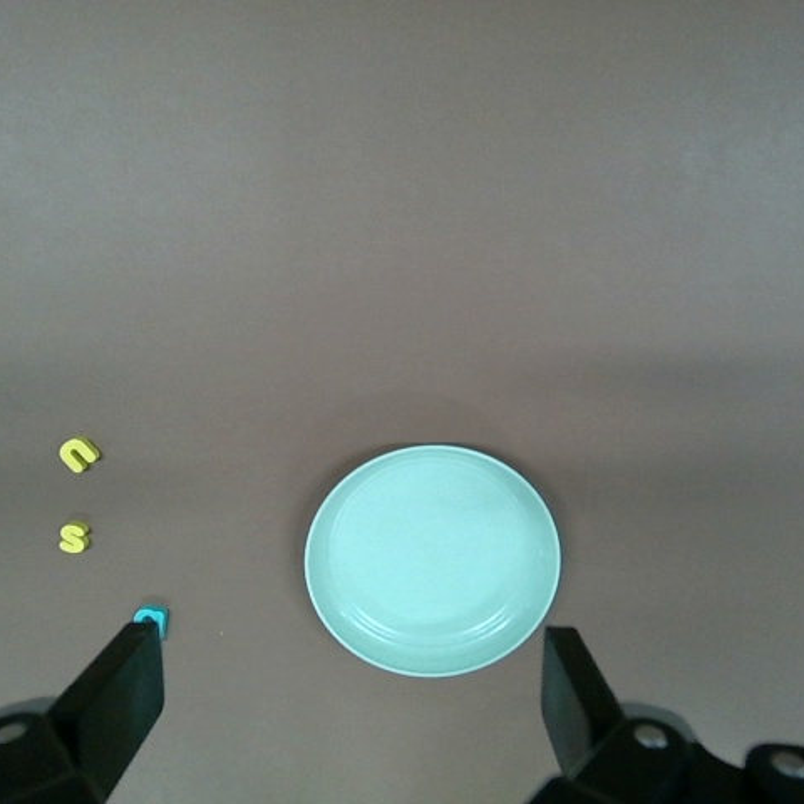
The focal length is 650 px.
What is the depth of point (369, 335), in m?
0.482
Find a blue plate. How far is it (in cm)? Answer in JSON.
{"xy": [432, 556], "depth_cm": 52.3}
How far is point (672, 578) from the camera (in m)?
0.528
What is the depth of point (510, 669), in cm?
55.2
